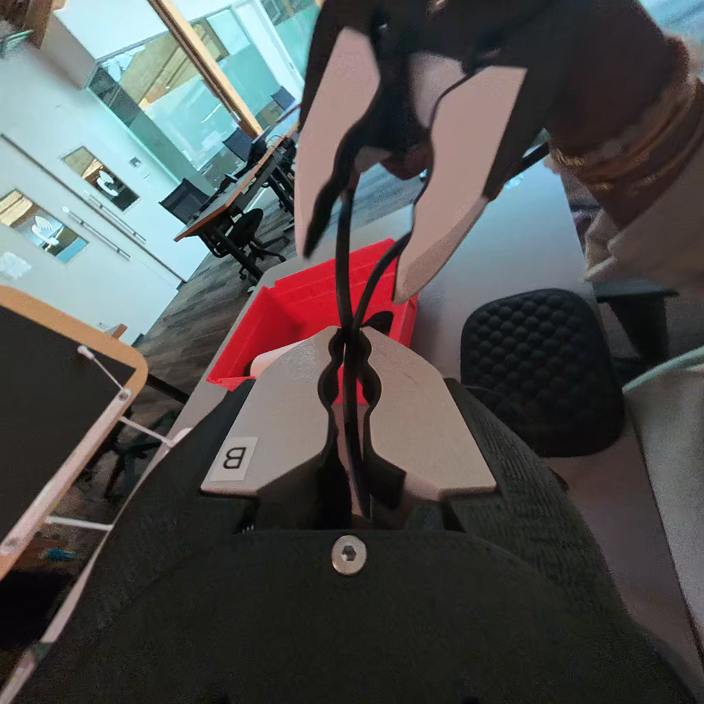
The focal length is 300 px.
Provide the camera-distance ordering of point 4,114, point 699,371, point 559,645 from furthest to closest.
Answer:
point 4,114
point 699,371
point 559,645

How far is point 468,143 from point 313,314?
0.480 m

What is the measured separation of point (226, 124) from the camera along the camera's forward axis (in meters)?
4.956

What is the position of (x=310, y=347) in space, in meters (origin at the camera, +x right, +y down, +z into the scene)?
(-0.015, -0.002, 0.110)

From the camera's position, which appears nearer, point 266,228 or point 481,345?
point 481,345

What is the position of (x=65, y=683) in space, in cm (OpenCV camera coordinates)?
(-3.8, 4.4, 3.9)

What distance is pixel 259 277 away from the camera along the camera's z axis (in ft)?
8.941

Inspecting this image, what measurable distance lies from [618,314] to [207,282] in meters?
4.454

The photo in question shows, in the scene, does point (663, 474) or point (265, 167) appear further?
point (265, 167)

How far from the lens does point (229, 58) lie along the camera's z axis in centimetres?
464.3

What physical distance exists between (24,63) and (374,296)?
6.164 metres

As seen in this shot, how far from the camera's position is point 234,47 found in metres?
4.719

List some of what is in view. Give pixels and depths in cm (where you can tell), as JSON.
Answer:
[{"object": "black cable", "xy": [341, 266]}, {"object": "white roll", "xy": [268, 362]}, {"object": "red bin", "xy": [304, 301], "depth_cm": 55.3}, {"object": "grey table", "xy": [506, 244], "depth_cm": 42.2}]

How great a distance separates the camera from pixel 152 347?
12.159 ft

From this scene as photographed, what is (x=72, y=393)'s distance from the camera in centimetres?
41.1

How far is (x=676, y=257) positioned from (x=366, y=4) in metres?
0.261

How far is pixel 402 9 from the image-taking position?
110 millimetres

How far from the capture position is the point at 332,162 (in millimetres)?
132
